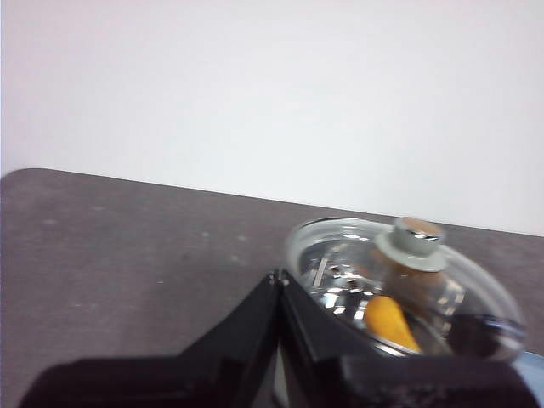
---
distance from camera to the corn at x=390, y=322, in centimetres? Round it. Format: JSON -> {"estimate_cm": 40}
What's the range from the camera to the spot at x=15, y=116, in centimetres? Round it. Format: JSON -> {"estimate_cm": 71}
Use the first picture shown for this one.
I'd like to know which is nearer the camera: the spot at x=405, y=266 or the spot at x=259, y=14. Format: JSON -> {"estimate": "spot at x=405, y=266"}
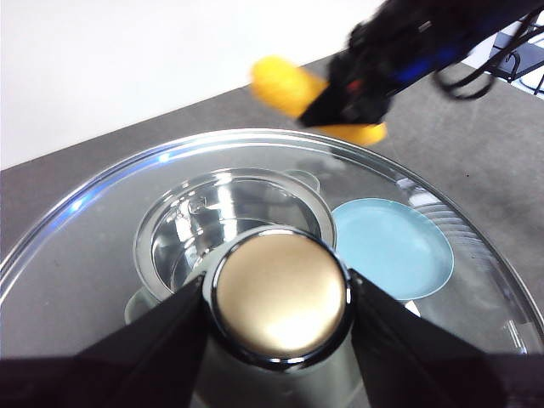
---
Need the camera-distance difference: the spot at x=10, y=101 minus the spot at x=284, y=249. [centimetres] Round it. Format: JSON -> {"estimate_cm": 57}
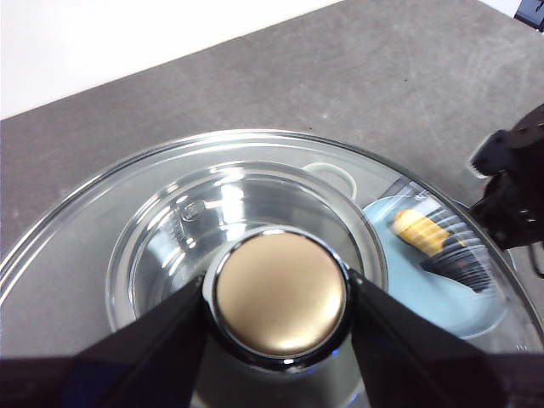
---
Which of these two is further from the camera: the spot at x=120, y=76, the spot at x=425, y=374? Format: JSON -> {"estimate": "spot at x=120, y=76"}
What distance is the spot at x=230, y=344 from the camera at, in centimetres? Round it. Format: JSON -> {"estimate_cm": 10}
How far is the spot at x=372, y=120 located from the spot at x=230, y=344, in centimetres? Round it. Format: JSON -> {"estimate_cm": 60}
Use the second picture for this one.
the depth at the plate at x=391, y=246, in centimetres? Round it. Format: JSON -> {"estimate_cm": 60}
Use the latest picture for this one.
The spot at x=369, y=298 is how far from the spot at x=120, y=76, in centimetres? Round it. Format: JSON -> {"estimate_cm": 72}
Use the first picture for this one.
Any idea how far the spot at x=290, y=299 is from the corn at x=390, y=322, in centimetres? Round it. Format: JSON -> {"estimate_cm": 33}
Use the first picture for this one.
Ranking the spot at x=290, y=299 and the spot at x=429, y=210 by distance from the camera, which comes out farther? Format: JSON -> {"estimate": "spot at x=429, y=210"}
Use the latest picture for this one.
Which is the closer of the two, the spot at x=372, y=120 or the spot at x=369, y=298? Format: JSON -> {"estimate": "spot at x=369, y=298"}
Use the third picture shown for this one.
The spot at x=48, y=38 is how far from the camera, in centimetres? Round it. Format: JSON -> {"estimate_cm": 58}
